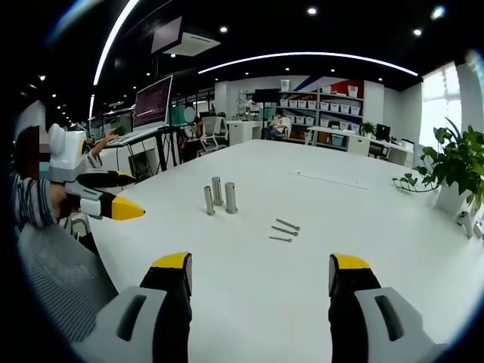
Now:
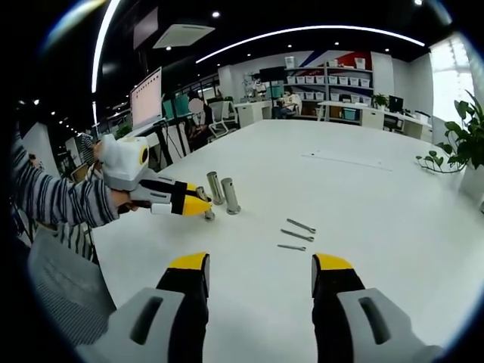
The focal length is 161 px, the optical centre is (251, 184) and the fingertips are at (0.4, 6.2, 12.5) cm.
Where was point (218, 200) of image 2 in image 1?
[217, 201]
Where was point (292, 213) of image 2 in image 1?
[280, 215]
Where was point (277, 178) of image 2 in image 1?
[268, 189]
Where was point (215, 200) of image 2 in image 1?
[216, 201]
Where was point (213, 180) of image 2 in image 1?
[216, 184]
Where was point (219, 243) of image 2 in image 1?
[219, 236]
